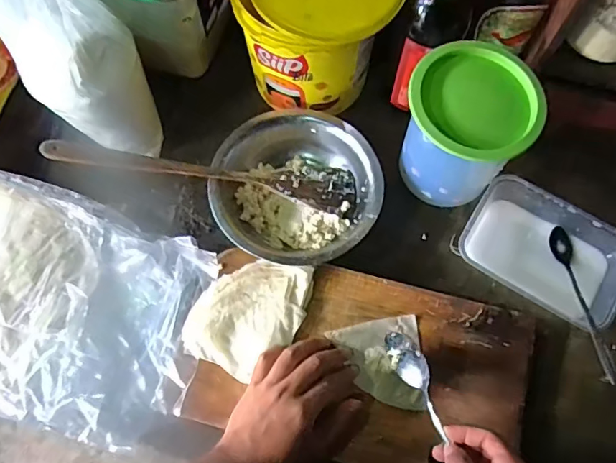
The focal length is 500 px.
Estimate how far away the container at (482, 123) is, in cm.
53.2
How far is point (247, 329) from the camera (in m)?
0.52
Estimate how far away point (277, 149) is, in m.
0.55
